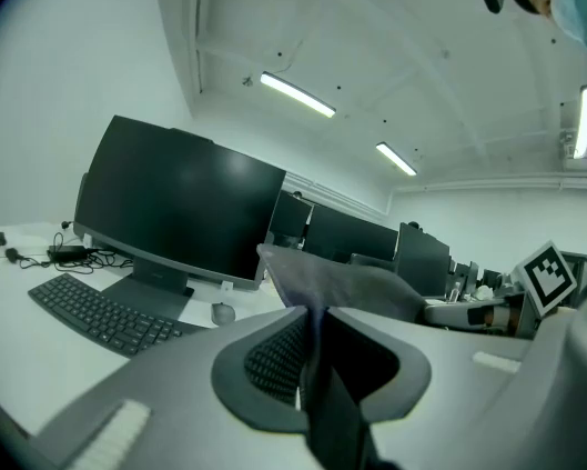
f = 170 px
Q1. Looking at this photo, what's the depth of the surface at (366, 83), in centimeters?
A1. Approximately 188.4 cm.

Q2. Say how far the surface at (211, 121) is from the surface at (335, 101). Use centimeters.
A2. Estimated: 240.6 cm.

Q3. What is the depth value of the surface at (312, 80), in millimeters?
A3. It's roughly 2157 mm from the lens.

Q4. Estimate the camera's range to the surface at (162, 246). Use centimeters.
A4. About 35.2 cm from the camera.

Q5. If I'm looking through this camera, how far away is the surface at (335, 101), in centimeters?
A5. That's 246.3 cm.

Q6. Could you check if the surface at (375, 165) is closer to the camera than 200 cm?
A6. No

